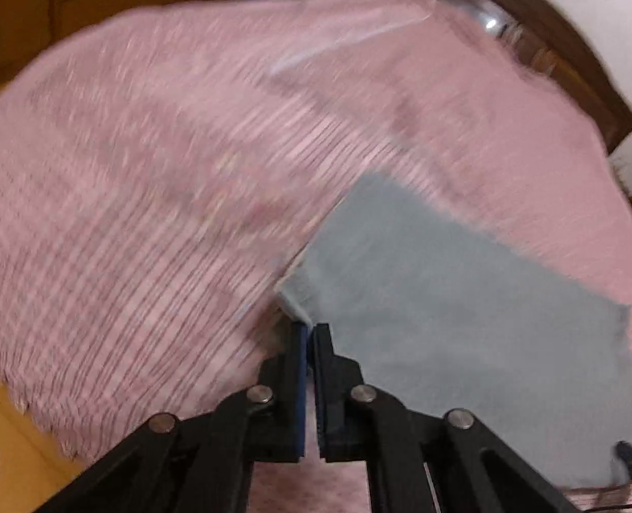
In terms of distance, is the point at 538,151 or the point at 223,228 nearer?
the point at 223,228

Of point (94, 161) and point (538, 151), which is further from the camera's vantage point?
point (538, 151)

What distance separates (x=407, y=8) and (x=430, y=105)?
3.569 feet

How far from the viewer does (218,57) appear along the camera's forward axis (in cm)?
23.2

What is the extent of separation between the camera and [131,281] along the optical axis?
119mm

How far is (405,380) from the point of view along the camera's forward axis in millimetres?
118

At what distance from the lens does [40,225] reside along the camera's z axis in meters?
0.112

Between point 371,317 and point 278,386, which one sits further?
point 371,317

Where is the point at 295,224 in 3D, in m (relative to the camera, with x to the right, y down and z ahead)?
(-0.011, -0.016, 0.160)

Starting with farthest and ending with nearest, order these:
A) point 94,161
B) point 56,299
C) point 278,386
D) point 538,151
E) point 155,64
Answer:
point 538,151 → point 155,64 → point 94,161 → point 56,299 → point 278,386

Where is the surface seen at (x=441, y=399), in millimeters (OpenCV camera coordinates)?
(54, 62, 117)

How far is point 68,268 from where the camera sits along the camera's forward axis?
10.9 cm

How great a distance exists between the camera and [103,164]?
142 mm

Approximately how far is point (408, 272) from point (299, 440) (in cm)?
10.1

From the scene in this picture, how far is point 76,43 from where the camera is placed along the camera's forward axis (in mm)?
184

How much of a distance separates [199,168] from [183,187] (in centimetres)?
1.6

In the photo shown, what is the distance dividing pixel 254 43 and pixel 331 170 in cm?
20.6

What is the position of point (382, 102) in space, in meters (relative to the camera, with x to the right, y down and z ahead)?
(0.067, -0.151, 0.278)

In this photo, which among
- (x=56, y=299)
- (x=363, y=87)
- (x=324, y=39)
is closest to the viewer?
(x=56, y=299)

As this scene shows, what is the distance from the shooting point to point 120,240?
12.5 cm

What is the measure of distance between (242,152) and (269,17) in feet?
1.079

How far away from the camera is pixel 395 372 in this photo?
0.388ft

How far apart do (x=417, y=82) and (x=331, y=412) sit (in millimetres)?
426
